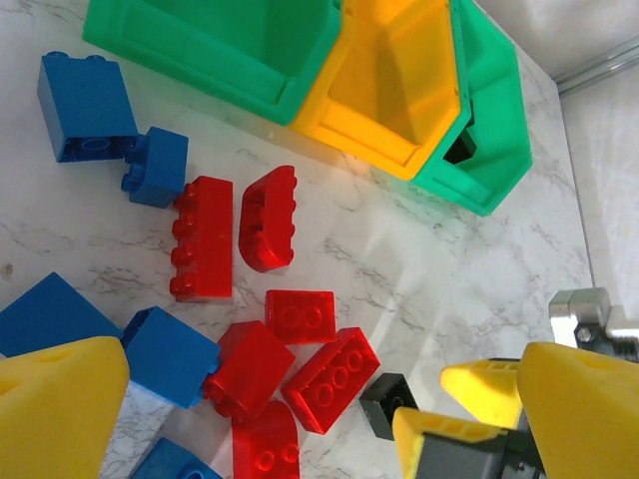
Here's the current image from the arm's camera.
Would you say the blue brick at 85,105 is wider than 0.8 in? Write 1 for yes and 0 for no. -> 1
Report the point-to-point distance between the blue brick at 85,105 and the orange-yellow bin at 382,104. -> 10.0 in
How far away from the viewer does the orange-yellow bin sit? -> 14.1 in
What's the depth to the blue brick at 85,105? -> 6.9 in
